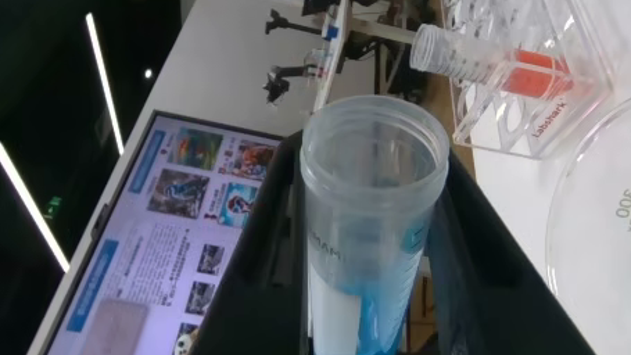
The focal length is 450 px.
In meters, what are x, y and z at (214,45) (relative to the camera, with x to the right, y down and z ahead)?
(-0.984, -1.294, 4.359)

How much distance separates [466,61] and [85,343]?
9.276ft

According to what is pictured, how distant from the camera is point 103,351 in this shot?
253.1 cm

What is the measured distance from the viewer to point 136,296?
272.7 centimetres

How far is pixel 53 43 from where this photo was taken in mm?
4687

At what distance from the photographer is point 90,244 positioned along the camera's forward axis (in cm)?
287.4

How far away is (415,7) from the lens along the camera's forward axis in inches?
127.73

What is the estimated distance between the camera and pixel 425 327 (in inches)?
91.18

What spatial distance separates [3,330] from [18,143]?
196.2 cm

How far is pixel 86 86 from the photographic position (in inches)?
208.55

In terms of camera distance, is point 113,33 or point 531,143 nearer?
point 531,143

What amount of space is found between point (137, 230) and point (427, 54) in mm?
2992

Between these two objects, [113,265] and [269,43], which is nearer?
[113,265]

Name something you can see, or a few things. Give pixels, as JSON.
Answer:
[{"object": "tube", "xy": [362, 280]}]

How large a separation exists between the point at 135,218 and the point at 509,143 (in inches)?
118.98

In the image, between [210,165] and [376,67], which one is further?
[376,67]

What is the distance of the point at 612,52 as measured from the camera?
0.29 meters

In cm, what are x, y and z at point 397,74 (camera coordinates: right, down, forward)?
(55.3, -69.6, 298.9)
